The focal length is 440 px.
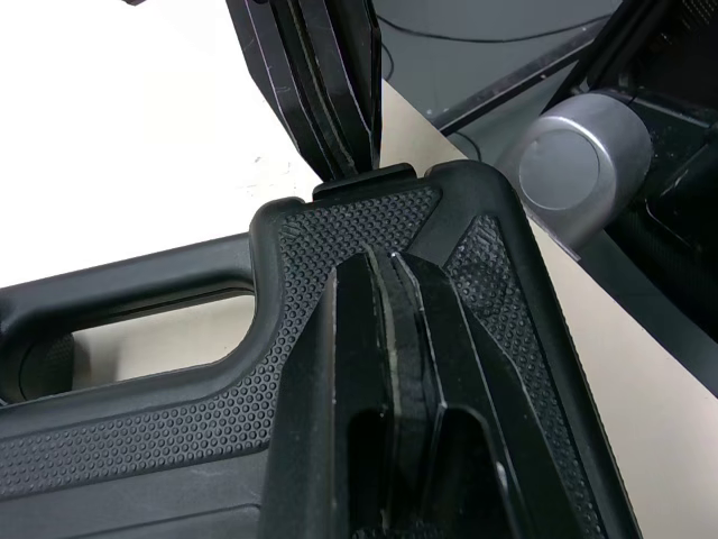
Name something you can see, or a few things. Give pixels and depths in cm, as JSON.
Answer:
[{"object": "tool case", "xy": [493, 309], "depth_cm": 9.9}]

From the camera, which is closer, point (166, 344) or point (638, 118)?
point (166, 344)

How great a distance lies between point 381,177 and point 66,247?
0.518 ft

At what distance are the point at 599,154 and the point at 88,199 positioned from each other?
1.009ft

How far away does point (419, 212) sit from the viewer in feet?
0.362

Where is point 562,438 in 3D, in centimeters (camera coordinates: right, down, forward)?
(4.2, 3.5, 8.9)

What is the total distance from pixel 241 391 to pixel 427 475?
0.051 meters

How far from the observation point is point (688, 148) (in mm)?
308

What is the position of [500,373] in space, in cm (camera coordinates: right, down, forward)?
(2.0, 1.4, 6.1)

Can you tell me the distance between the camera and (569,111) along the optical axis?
0.309 meters

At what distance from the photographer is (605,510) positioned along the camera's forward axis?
0.085m

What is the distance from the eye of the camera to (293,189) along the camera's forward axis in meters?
0.188

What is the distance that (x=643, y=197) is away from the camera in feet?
1.034

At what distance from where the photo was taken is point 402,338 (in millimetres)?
64

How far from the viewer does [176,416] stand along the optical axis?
0.094 m

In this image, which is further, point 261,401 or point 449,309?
point 261,401

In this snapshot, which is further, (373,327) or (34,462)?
(34,462)
